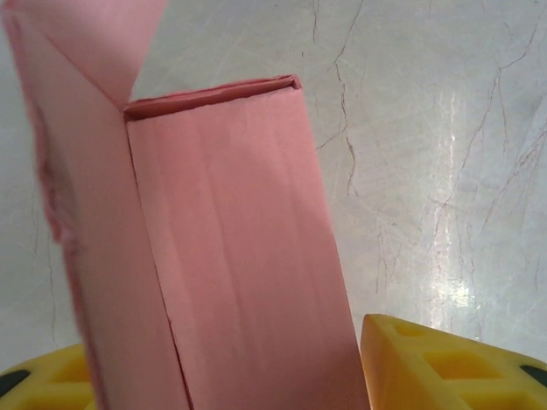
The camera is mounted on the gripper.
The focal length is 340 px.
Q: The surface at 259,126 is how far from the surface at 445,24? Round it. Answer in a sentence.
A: I'd say 16 cm.
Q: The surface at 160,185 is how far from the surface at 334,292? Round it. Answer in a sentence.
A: I'd say 5 cm.
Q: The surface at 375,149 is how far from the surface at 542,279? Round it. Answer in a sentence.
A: I'd say 11 cm.
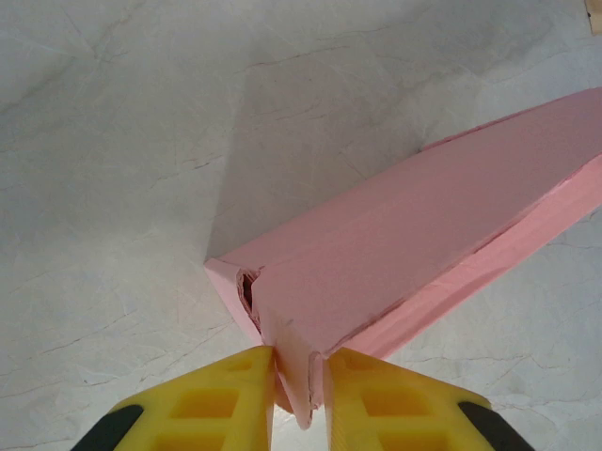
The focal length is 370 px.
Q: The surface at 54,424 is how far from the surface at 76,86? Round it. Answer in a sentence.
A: I'd say 16 cm.
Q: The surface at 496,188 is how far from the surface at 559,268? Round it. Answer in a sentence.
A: I'd say 22 cm.
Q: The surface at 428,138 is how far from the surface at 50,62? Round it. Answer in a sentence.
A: I'd say 21 cm.
